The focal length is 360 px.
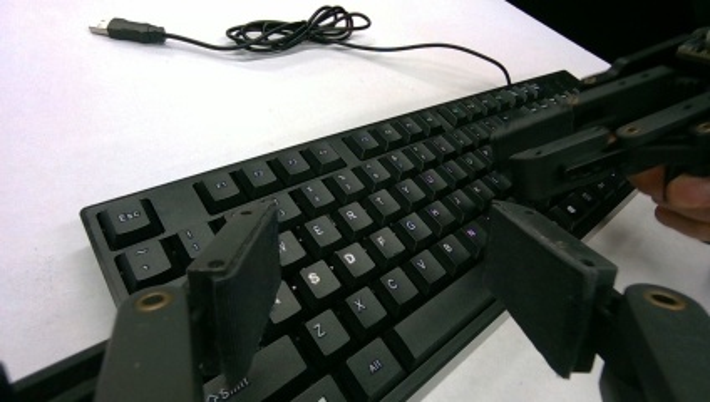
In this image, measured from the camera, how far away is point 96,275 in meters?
0.146

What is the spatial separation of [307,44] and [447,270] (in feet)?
0.770

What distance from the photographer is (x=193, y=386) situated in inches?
1.94

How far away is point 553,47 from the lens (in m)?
0.471

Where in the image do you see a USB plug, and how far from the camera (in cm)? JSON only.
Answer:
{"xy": [126, 29], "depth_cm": 24.7}

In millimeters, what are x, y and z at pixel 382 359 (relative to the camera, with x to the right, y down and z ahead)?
(10, 59, 135)

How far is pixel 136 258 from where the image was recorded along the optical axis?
0.133 metres

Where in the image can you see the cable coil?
(293, 29)

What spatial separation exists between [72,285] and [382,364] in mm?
124

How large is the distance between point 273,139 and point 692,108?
20.4 centimetres

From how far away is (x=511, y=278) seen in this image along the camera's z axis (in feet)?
0.289

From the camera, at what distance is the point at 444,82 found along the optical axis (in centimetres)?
33.1

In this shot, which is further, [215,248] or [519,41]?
[519,41]

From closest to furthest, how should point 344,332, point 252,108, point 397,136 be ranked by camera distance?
point 344,332 → point 397,136 → point 252,108

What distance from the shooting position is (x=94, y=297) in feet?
0.462

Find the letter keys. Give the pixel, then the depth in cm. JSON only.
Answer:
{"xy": [384, 240], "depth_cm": 16.8}

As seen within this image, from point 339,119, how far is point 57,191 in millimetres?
162

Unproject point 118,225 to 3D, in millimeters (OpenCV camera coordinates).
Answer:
(-91, 9, 138)

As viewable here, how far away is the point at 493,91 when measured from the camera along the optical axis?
30.1 cm

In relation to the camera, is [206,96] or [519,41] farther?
[519,41]
